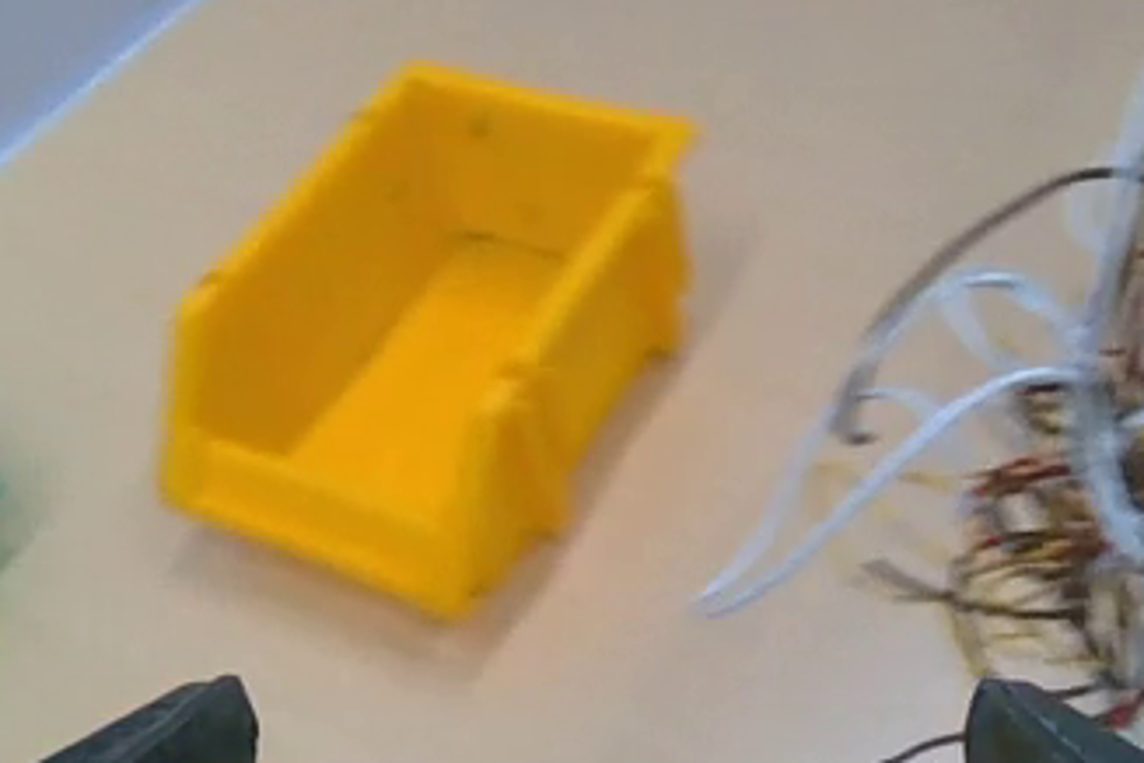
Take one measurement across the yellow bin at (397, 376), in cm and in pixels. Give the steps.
Actual size ≈ 13.1 cm
Edges: (248, 239), (620, 393)
Size in the image = √((620 − 248)² + (393 − 239)²) = 403 px
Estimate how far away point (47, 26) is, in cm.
61.9
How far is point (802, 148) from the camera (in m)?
0.562
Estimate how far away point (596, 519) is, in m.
0.459
